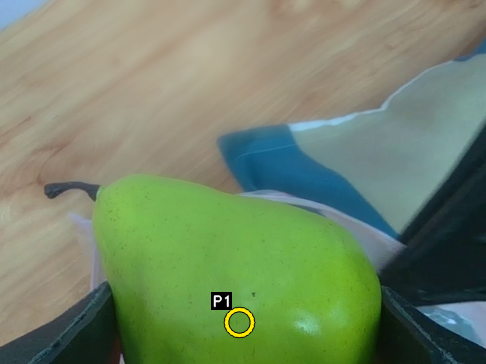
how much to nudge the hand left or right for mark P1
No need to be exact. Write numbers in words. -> Two millimetres left
